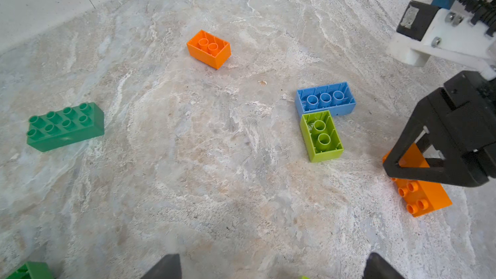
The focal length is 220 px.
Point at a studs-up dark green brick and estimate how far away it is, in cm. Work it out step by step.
Location: (67, 126)
Endpoints: (60, 110), (69, 144)
Size in the image = √((69 - 60)² + (144 - 110)²) = 35 px
Real size ≈ 3.7 cm
Distance = focal length · real size / size in the image = 220 · 3.7 / 35 = 23.3 cm
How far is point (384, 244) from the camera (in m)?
0.20
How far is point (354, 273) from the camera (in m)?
0.19
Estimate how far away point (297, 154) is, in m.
0.24
